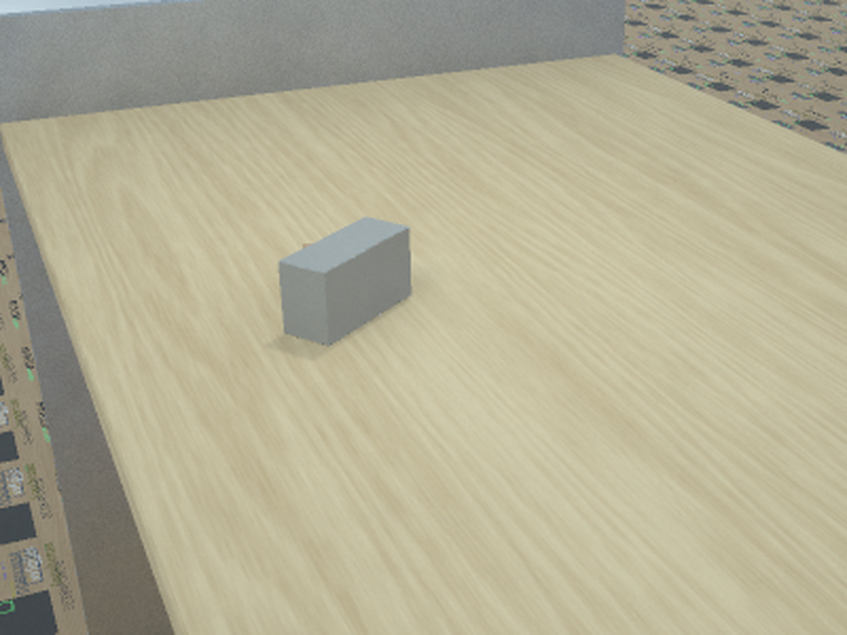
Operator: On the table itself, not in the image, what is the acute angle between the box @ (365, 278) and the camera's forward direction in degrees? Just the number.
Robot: 34
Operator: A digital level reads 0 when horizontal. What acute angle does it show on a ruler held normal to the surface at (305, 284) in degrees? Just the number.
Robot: 0
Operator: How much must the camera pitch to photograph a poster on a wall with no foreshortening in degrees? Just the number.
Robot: 25
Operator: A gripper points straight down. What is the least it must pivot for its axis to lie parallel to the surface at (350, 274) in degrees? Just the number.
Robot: 1
